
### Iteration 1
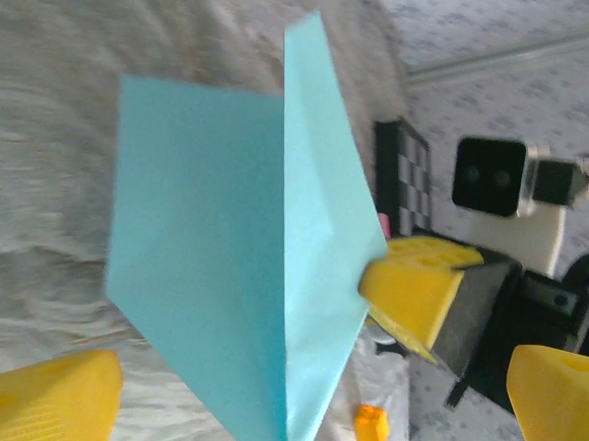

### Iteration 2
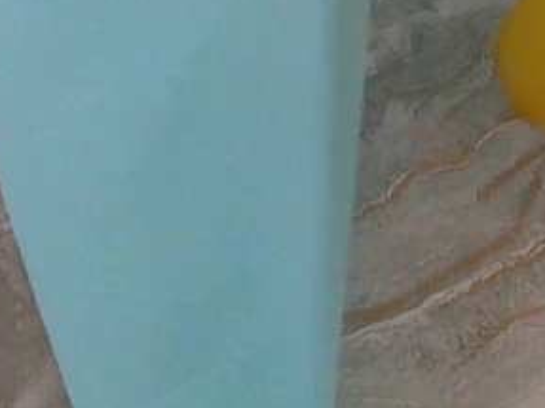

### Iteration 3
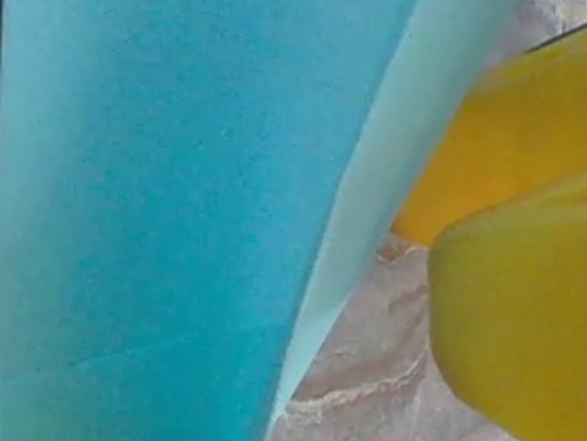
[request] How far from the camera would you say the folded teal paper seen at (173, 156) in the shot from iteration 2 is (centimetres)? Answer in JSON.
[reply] {"answer_cm": 13.2}
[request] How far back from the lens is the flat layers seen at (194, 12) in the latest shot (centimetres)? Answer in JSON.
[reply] {"answer_cm": 9.6}
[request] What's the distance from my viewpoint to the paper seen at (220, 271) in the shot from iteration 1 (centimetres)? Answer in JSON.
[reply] {"answer_cm": 17.0}
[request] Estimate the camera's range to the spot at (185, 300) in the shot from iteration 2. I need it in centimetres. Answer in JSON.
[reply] {"answer_cm": 12.2}
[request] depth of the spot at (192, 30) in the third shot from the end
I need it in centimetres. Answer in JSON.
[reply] {"answer_cm": 29.4}
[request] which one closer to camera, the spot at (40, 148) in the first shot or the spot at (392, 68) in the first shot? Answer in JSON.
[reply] {"answer": "spot at (40, 148) in the first shot"}
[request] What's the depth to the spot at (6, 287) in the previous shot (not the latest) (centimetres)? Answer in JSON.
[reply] {"answer_cm": 12.9}
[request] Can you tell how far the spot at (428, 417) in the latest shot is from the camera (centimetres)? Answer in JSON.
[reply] {"answer_cm": 14.9}
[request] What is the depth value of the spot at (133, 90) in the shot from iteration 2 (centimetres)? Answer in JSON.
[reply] {"answer_cm": 13.8}
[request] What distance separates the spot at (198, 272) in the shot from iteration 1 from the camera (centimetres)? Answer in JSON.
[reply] {"answer_cm": 17.4}
